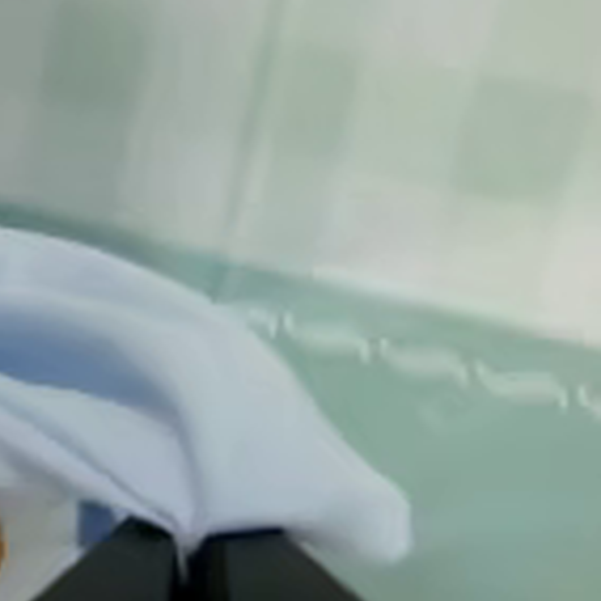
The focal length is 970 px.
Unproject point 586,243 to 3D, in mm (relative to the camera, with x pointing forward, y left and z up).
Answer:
(368, -103, 21)

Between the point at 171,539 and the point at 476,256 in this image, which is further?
the point at 476,256

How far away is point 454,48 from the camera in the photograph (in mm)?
370

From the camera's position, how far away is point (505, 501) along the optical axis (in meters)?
0.38

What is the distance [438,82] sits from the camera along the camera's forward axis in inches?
14.60

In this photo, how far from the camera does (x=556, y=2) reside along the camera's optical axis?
1.202ft

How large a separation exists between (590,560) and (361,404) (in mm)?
101

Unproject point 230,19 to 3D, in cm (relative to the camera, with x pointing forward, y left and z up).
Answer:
(37.7, 2.7, 10.9)

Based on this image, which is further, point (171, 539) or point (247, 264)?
point (247, 264)

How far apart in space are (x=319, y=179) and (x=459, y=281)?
0.214ft

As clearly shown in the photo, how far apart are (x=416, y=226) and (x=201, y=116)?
0.09 metres

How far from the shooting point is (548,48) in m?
0.37

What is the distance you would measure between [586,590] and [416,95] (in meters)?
0.20

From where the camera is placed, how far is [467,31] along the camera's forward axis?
1.212 ft

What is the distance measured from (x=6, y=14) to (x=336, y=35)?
0.13 m

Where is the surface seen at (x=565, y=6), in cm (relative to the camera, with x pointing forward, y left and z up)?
(36.6, -9.4, 10.6)

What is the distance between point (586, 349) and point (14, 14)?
0.26 metres

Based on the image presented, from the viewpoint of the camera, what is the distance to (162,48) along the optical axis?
1.246 feet

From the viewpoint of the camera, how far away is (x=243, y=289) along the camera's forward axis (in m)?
0.38

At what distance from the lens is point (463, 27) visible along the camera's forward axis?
0.37 meters
